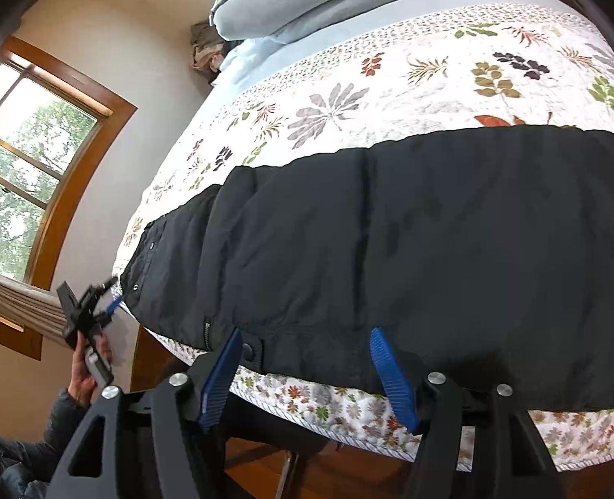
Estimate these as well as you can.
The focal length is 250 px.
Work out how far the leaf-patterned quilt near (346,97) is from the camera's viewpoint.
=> About 35.1 cm
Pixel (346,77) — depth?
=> About 38.2 cm
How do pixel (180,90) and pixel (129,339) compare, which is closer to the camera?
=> Pixel (129,339)
